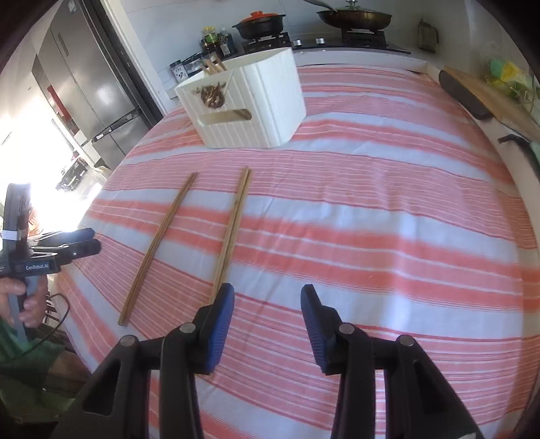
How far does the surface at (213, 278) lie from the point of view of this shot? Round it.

Approximately 0.19 meters

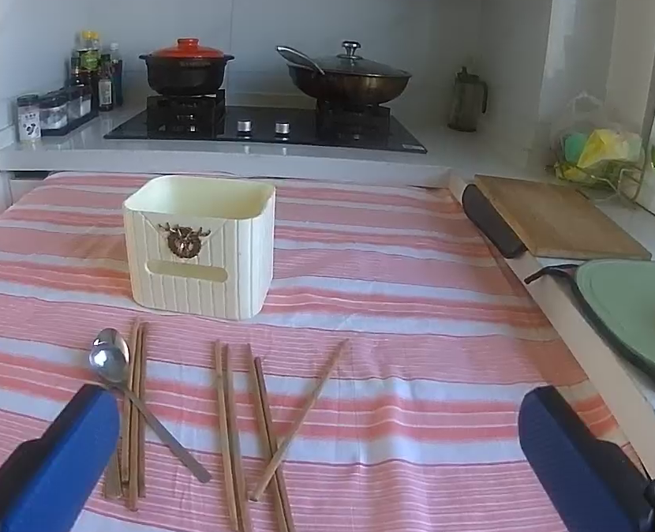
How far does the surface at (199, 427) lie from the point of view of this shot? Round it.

Approximately 0.40 meters

